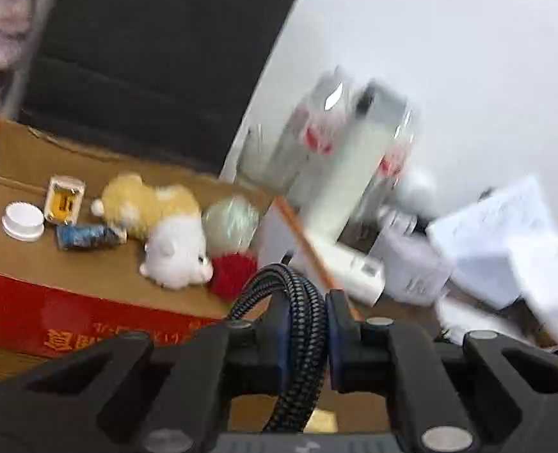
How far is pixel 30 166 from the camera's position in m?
0.44

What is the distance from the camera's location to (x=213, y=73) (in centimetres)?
51.9

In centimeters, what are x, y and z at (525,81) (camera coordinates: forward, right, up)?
(76.4, 45.1, 26.0)

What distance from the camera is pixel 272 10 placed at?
0.49m

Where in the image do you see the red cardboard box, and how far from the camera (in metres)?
(12, 312), 0.265 metres

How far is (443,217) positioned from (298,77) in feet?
1.32

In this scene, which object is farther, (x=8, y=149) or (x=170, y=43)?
(x=170, y=43)

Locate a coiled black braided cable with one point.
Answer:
(297, 305)

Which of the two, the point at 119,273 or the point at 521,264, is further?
the point at 521,264

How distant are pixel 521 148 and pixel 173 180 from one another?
68.7 centimetres

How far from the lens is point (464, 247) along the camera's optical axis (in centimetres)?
81.6

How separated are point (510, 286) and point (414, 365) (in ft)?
2.44

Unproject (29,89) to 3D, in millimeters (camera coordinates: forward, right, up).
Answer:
(464, -280, 145)

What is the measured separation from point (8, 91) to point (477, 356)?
60.1 centimetres

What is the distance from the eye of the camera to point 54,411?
6.5 cm

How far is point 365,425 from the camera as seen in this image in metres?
0.39

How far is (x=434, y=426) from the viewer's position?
6.4 centimetres

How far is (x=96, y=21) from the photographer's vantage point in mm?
454

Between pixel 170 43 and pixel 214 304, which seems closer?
pixel 214 304
